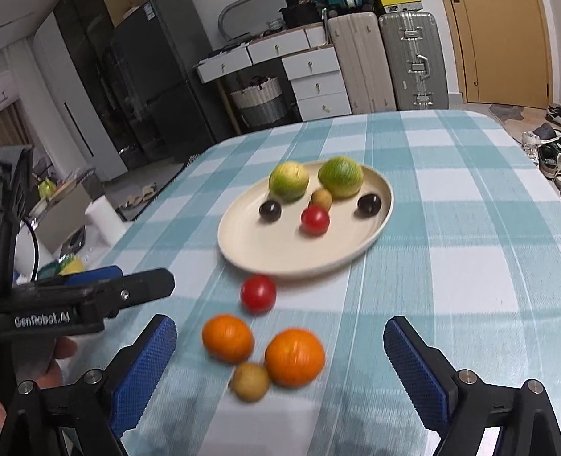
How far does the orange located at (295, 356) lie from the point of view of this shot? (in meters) Around 0.168 meters.
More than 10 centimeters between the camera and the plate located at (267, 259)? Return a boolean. True
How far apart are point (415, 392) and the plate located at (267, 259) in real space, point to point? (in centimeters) Around 22.1 centimeters.
